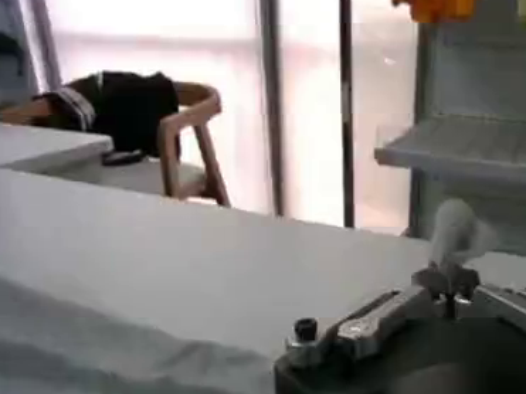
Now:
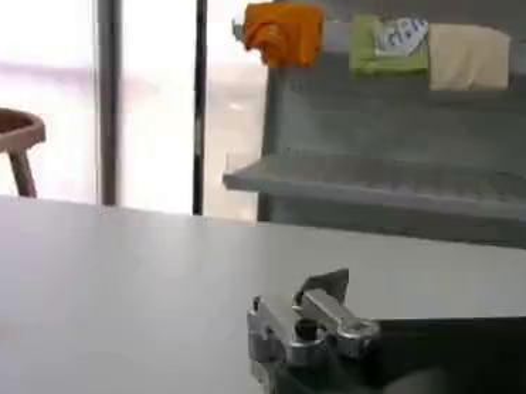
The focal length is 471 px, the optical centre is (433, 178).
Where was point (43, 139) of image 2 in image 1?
[219, 110]
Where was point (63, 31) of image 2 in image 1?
[230, 4]
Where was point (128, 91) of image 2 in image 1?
[287, 59]
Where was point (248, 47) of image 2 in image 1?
[396, 2]
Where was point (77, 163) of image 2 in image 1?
[249, 131]
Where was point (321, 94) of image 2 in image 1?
[478, 49]
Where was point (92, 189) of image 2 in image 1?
[263, 156]
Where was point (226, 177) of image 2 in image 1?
[377, 152]
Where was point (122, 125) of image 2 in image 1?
[284, 93]
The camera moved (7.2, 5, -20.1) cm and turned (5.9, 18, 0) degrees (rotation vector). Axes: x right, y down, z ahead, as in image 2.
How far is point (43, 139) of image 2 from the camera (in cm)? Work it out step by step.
Match in image 1: (219, 110)
Lens distortion: too large to triangulate
Depth by eye ≈ 151.3 cm
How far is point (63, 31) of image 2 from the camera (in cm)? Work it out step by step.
Match in image 1: (230, 4)
Lens distortion: too large to triangulate
Depth by eye ≈ 172.2 cm
